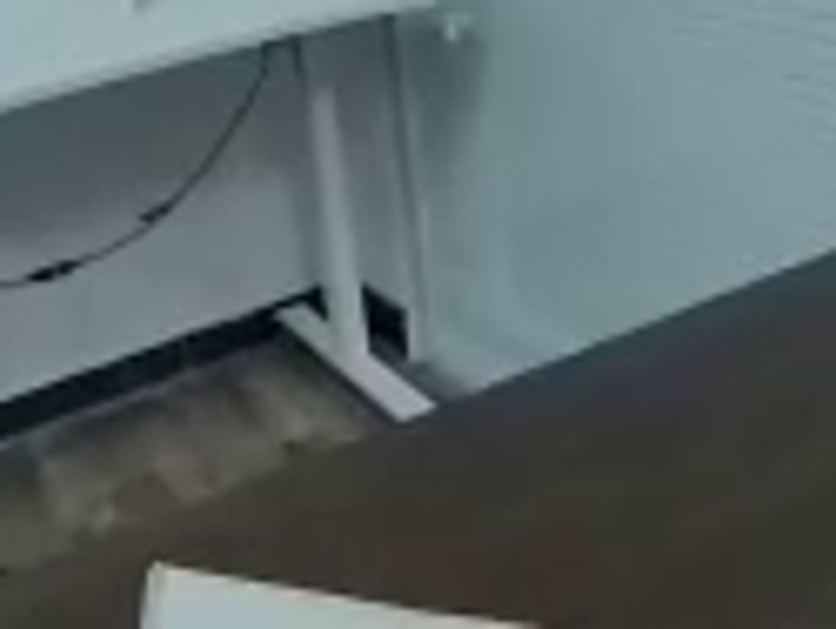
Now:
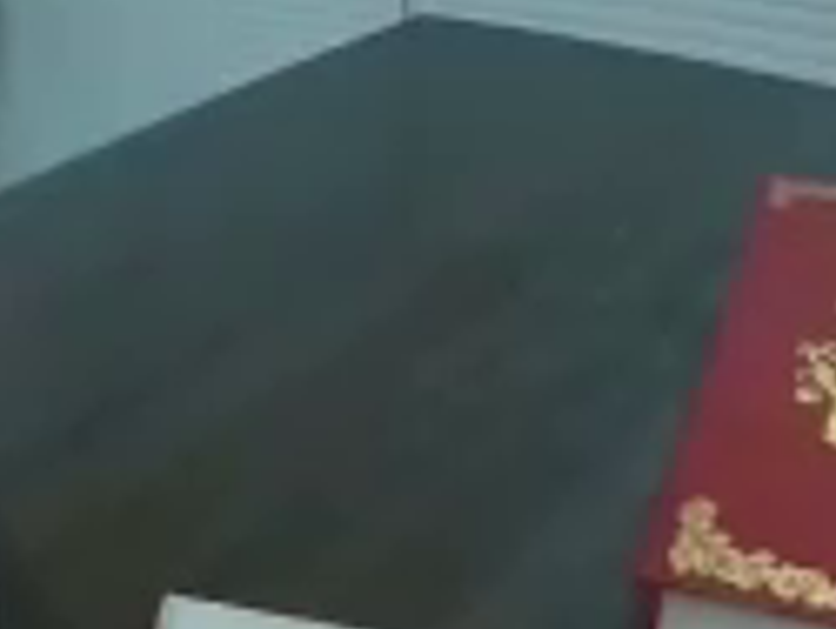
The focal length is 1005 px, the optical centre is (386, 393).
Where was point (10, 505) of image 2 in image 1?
out of view
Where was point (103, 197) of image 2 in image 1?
[729, 393]
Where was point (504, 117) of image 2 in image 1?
out of view
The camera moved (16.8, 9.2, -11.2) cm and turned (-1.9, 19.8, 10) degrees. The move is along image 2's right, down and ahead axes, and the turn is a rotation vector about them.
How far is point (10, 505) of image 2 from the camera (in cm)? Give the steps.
In image 1: out of view, so can't triangulate
Estimated depth ≈ 37.3 cm
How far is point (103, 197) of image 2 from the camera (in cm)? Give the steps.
In image 1: (729, 393)
Lens distortion: too large to triangulate
Estimated depth ≈ 60.7 cm
